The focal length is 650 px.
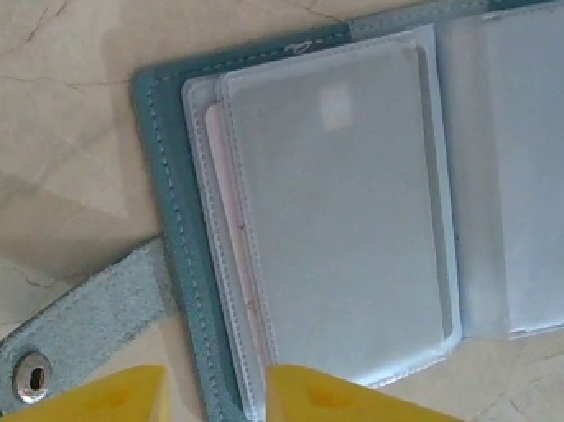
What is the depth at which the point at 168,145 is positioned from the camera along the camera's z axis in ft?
0.493

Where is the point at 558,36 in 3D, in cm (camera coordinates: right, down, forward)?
(7.2, -4.6, 17.2)

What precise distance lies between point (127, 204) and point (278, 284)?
1.70 inches

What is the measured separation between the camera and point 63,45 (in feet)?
0.453

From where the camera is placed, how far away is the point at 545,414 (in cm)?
24.0

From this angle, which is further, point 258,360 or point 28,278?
point 258,360

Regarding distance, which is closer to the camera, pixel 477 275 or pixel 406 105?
pixel 406 105

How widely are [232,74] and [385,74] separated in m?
0.040

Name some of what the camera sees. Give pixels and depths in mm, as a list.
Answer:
- open card holder [436,186]: 180 mm

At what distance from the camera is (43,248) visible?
14.9 centimetres

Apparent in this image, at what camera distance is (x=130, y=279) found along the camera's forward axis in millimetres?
158

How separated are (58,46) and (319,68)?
0.062m

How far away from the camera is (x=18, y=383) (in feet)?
0.440

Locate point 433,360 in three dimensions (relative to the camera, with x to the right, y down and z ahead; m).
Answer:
(0.043, 0.042, 0.194)

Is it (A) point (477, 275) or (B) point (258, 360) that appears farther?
(A) point (477, 275)

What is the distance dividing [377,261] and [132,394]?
10.6 centimetres

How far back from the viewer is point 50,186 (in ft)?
0.478

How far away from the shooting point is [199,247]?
0.159 metres
